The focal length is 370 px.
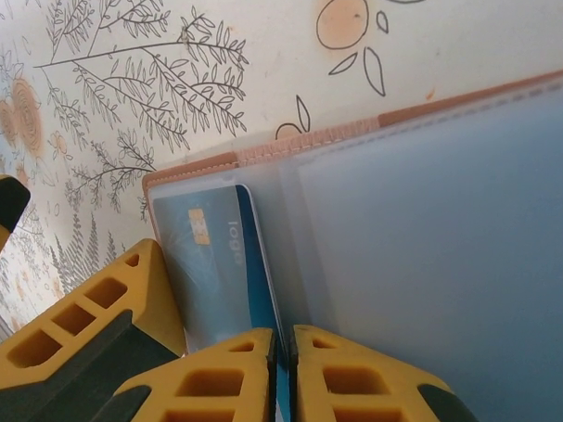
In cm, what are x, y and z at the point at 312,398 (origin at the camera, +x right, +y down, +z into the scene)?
(0.5, 3.1, 6.0)

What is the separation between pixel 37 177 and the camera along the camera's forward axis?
23.0 centimetres

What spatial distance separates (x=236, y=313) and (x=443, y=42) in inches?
3.49

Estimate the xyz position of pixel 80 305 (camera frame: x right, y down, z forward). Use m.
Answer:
(-0.059, 0.028, 0.107)

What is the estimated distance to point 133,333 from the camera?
0.340 feet

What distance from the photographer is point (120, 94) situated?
0.14 m

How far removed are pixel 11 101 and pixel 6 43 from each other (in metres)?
0.04

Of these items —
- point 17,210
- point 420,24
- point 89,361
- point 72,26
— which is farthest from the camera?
point 17,210

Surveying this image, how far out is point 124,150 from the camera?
0.495 ft

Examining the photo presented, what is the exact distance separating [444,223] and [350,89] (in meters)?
0.04

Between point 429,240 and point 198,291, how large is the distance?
0.261ft

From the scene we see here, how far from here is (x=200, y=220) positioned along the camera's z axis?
11.5 cm

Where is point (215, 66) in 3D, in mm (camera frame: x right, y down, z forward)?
(-19, -42, 106)

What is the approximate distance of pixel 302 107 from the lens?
0.295ft

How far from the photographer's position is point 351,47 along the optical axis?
0.257ft

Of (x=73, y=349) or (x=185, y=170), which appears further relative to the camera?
(x=185, y=170)

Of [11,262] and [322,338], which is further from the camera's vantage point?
[11,262]

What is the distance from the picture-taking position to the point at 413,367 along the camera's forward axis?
0.227ft

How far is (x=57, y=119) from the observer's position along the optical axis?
18.8 cm

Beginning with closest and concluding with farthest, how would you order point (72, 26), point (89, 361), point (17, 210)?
point (89, 361) → point (72, 26) → point (17, 210)

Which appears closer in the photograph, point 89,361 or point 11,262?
point 89,361

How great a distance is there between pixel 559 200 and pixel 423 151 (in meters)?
0.02

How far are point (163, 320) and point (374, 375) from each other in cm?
7.3
